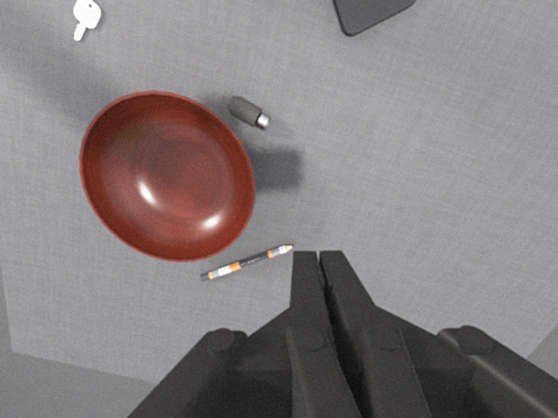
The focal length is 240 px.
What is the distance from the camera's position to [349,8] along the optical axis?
0.783 feet

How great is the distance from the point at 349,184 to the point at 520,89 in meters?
0.207

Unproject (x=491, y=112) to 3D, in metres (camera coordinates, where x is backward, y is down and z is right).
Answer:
(-0.276, -0.110, 0.242)

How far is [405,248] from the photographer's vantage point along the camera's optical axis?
339 millimetres

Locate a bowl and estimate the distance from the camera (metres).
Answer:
(167, 176), 0.306 metres

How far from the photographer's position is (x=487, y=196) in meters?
0.311

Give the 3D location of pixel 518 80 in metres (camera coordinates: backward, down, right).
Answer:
(-0.264, -0.140, 0.261)

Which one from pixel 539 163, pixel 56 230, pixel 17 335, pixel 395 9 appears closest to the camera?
pixel 395 9

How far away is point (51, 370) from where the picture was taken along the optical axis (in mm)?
1335

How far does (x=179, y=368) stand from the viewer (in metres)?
0.038

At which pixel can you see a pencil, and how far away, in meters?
(245,263), 0.343 meters

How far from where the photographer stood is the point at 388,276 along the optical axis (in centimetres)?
35.6

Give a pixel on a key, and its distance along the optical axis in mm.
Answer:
(86, 16), 250 mm

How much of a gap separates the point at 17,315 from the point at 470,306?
2.376 ft

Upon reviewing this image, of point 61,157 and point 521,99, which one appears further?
point 61,157

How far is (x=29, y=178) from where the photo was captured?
0.315 m

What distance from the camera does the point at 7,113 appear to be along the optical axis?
0.945 feet

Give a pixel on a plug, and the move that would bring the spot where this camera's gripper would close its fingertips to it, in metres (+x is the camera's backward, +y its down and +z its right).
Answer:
(248, 112), offset (-0.185, -0.125, -0.044)

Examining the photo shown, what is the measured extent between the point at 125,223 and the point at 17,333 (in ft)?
1.126

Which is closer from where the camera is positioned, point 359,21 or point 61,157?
point 359,21

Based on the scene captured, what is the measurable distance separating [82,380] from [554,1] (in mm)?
2116
